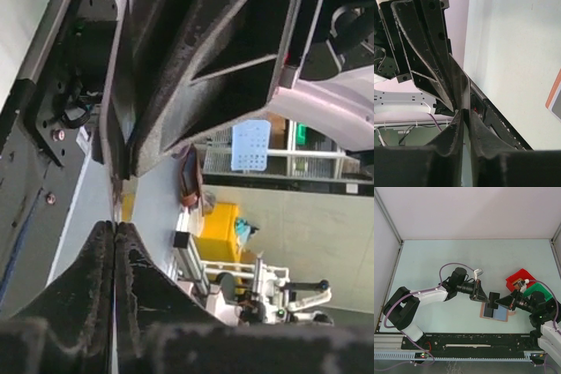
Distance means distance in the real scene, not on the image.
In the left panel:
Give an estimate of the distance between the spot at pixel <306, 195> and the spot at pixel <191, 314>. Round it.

469 cm

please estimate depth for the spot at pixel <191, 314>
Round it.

8 cm

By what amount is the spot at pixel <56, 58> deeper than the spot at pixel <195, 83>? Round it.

22 cm

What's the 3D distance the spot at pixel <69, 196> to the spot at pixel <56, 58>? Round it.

13 cm

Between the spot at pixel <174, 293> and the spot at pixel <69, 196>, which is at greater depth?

the spot at pixel <69, 196>

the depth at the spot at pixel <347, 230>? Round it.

475 cm

